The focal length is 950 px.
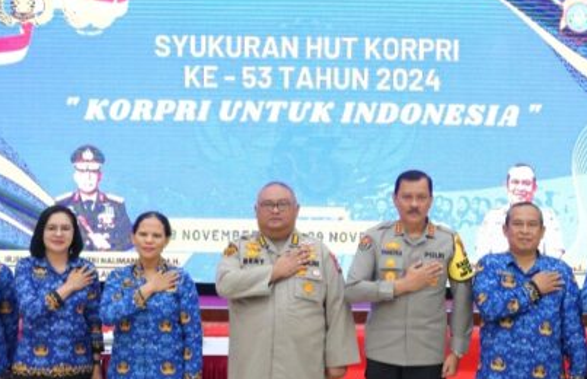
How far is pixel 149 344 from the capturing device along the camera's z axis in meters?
3.47

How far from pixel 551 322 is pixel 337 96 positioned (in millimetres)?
4677

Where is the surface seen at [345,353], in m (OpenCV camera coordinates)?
(0.20, 0.61, 3.50)

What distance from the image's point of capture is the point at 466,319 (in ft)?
11.7

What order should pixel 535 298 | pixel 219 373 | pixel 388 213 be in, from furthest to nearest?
1. pixel 388 213
2. pixel 219 373
3. pixel 535 298

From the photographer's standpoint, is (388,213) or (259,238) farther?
(388,213)

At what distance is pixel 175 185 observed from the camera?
26.1 ft

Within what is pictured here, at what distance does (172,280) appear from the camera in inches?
136

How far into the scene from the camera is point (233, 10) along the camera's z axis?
7995 mm

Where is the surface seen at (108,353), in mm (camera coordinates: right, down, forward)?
(-814, 723, 4197)

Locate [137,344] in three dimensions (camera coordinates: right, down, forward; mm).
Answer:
(-569, 568, 3478)

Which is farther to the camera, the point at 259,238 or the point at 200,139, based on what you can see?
the point at 200,139

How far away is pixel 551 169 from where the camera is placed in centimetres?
783

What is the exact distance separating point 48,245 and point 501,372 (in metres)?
1.72

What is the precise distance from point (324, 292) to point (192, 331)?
51 centimetres

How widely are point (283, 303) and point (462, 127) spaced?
467cm

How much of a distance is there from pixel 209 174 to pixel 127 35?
4.32 feet

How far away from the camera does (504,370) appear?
11.2 ft

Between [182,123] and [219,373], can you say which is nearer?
[219,373]

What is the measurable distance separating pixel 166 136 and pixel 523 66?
3.01 meters

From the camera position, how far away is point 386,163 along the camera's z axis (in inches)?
310

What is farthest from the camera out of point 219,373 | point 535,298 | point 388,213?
point 388,213

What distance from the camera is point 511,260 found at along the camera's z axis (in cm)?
349
